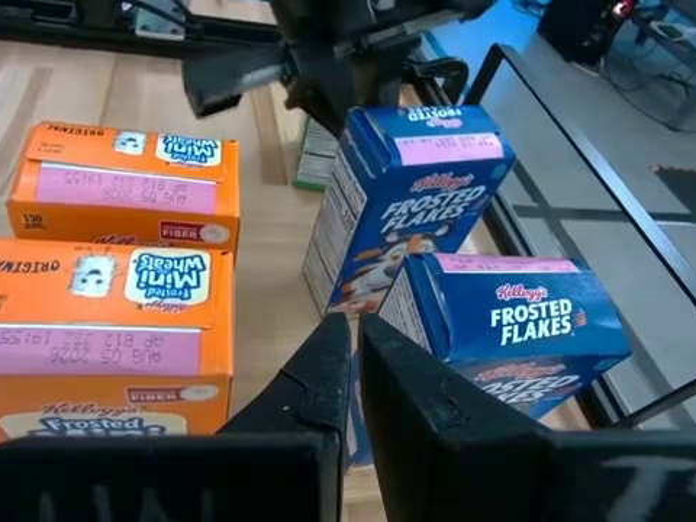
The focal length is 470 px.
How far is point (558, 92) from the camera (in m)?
2.733
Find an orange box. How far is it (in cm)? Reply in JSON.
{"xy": [83, 350], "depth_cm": 11.4}
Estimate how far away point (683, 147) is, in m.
2.605
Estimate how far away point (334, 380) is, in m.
0.072
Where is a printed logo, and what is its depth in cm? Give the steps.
Position in the image: (190, 151)
Opposite edges: (157, 147), (220, 154)
Size in pixels = √((220 − 157)² + (154 − 147)²) = 63 px
True size ≈ 2.2 cm
Depth = focal length × true size ÷ size in pixels = 470 × 2.2 ÷ 63 = 16.4 cm
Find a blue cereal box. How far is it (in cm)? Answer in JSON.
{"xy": [425, 157], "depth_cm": 19.8}
